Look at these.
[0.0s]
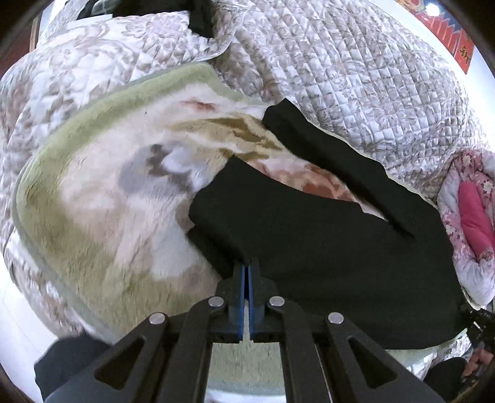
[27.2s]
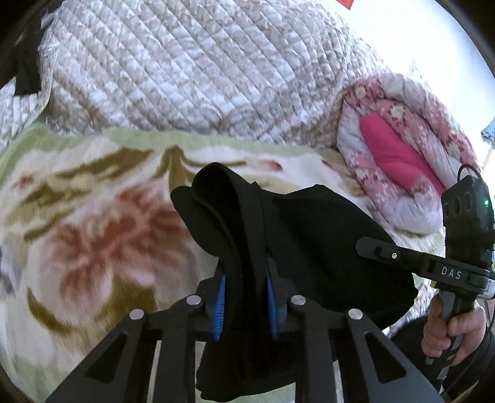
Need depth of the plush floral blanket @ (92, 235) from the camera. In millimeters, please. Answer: About 182 mm.
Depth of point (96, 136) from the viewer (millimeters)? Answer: Looks like 262 mm.
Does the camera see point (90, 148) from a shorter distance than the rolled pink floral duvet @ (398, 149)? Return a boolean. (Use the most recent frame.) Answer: True
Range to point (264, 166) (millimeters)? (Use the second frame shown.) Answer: Maybe 366 mm.
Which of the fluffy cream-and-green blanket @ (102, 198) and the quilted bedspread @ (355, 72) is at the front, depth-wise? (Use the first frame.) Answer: That would be the fluffy cream-and-green blanket.
